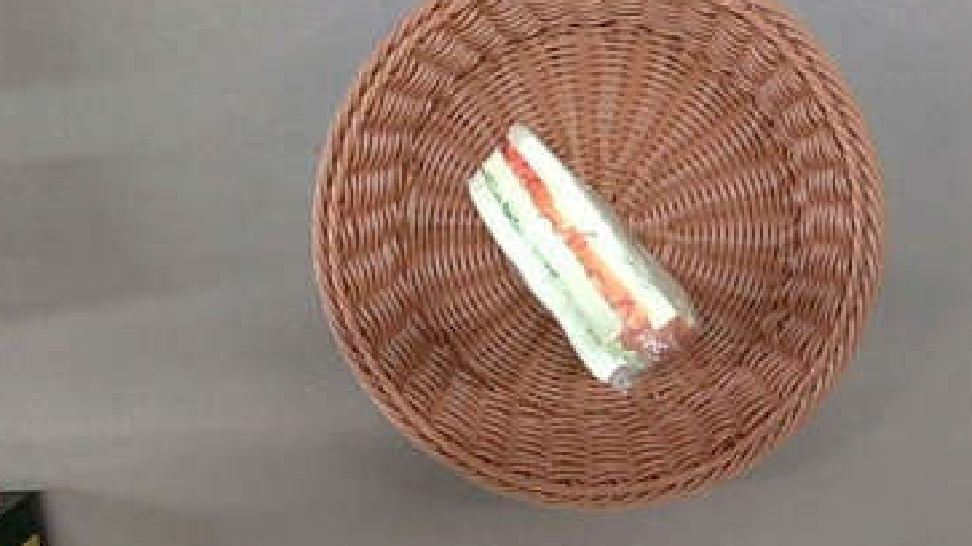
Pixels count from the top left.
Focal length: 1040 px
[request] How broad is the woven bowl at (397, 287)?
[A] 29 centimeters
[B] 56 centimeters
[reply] [A]
